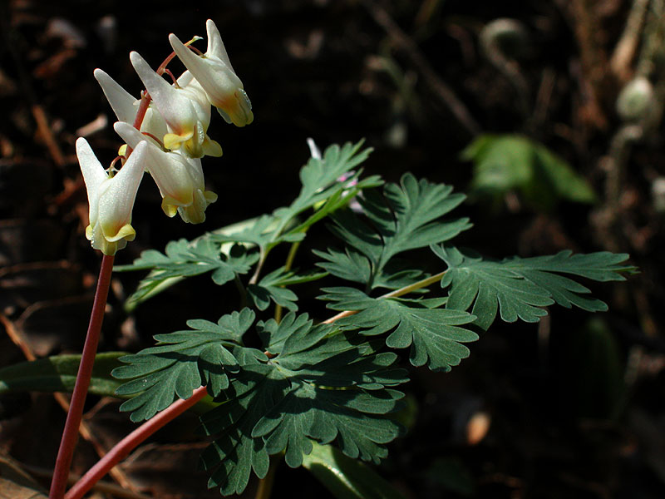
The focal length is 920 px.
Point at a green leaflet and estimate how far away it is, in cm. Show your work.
Location: (524, 283)
Endpoints: (441, 286), (632, 269)
Size in the image = √((632 - 441)² + (286 - 269)²) = 192 px
True size ≈ 3.2 cm
Depth = focal length × true size / size in the image = 920 × 3.2 / 192 = 15.3 cm
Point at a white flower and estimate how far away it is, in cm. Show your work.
Location: (110, 197)
Endpoints: (85, 139), (110, 254)
Size in the image = √((110 - 85)² + (254 - 139)²) = 118 px
True size ≈ 1.8 cm
Depth = focal length × true size / size in the image = 920 × 1.8 / 118 = 14.0 cm
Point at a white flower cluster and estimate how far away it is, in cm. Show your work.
Location: (163, 140)
Endpoints: (93, 247), (223, 44)
Size in the image = √((223 - 93)² + (247 - 44)²) = 241 px
True size ≈ 3.7 cm
Depth = focal length × true size / size in the image = 920 × 3.7 / 241 = 14.1 cm
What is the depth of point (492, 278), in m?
0.155
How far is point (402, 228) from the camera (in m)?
0.173
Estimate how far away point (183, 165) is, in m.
0.140
